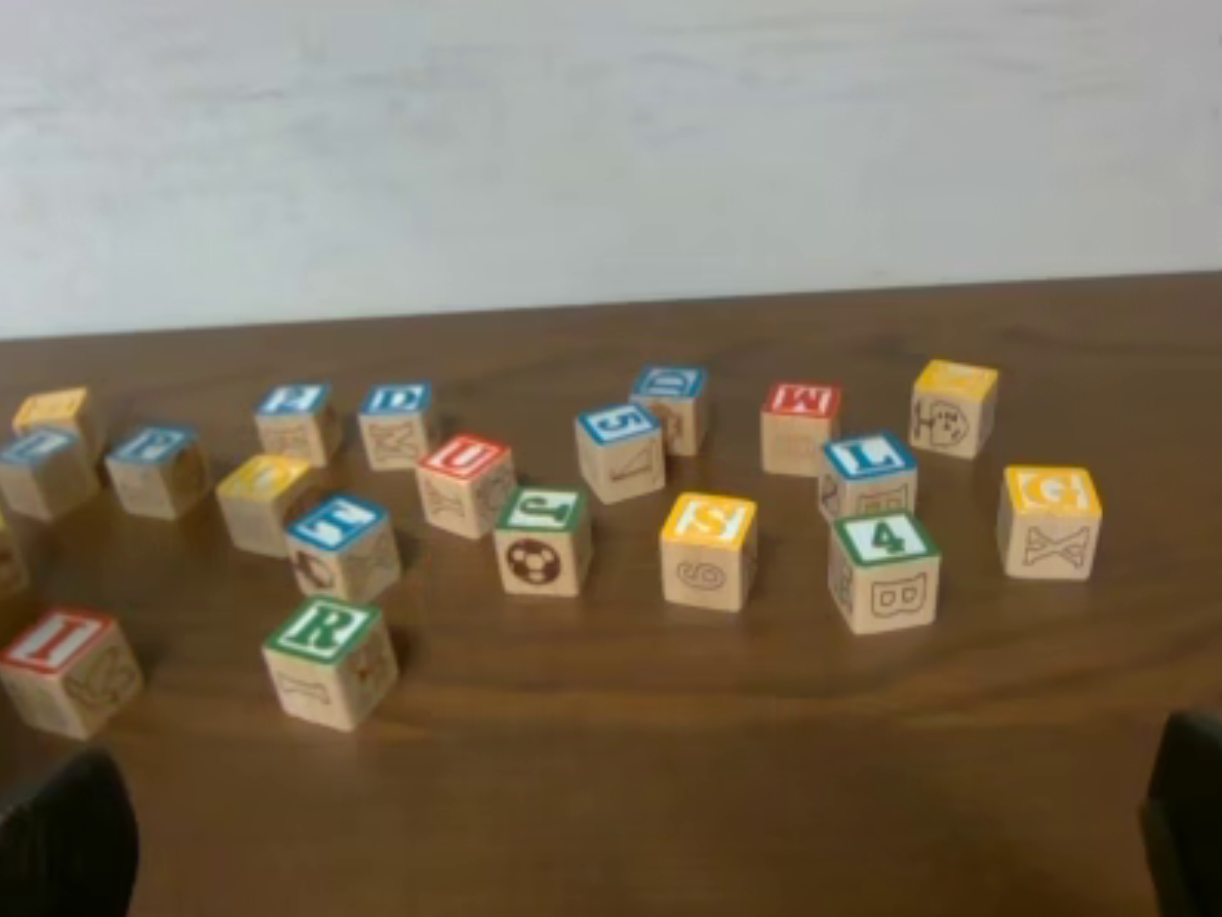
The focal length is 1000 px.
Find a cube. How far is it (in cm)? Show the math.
Location: (1048, 509)
Endpoints: (1046, 575), (1052, 468)
Apparent size = sqrt((1052 - 1046)**2 + (575 - 468)**2) = 107 px
Physical size ~ 4.0 cm
Depth = focal length * physical size / apparent size = 1000 * 4.0 / 107 = 37.4 cm
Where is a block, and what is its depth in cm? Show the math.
Location: (69, 669)
Endpoints: (20, 716), (119, 632)
Apparent size = sqrt((119 - 20)**2 + (716 - 632)**2) = 130 px
Physical size ~ 4.4 cm
Depth = focal length * physical size / apparent size = 1000 * 4.4 / 130 = 33.8 cm
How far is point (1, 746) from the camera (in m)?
0.340
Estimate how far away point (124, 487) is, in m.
0.448
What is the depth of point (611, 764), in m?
0.310
